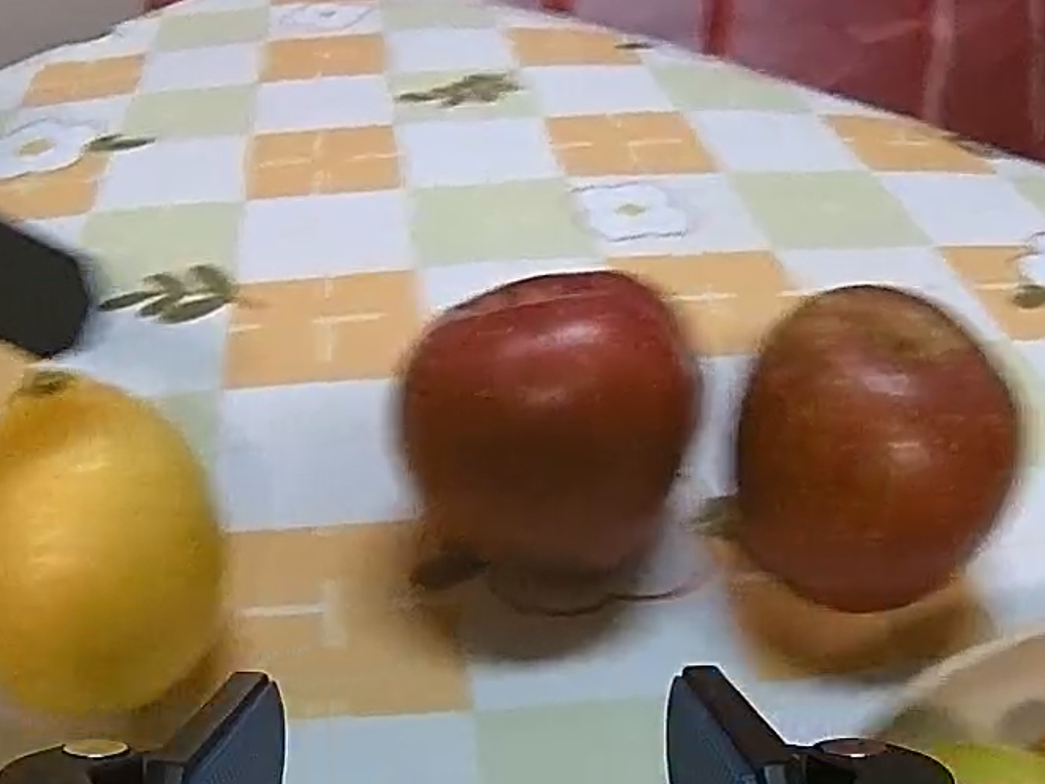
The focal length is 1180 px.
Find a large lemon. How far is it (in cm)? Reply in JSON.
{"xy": [76, 536], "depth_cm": 19.3}
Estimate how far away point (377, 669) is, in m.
0.231
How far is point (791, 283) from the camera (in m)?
0.340
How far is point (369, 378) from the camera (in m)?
0.308
